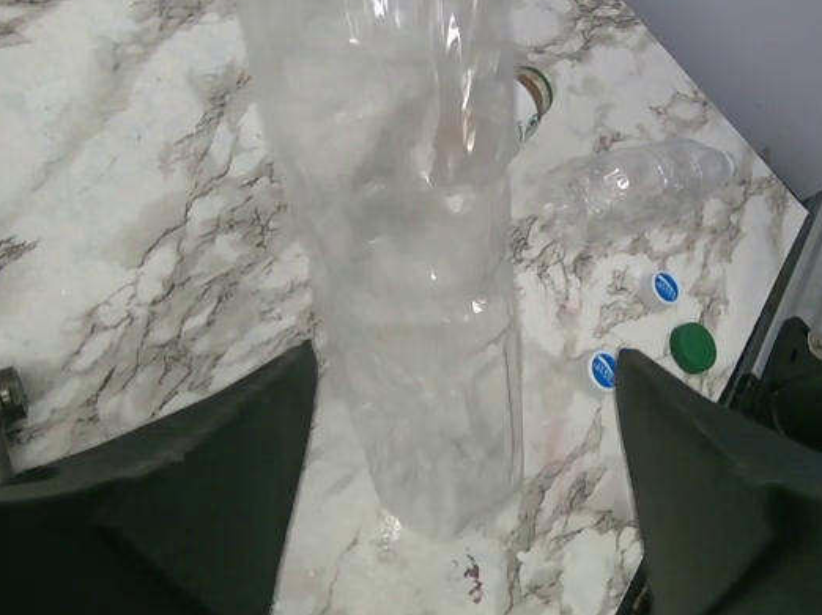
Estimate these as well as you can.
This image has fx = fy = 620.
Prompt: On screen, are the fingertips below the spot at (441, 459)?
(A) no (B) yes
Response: A

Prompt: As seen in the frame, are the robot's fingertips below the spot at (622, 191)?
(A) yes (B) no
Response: A

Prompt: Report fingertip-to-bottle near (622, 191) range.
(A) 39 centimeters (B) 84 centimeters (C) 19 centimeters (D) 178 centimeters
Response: A

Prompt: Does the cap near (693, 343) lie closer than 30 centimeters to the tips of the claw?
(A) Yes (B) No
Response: B

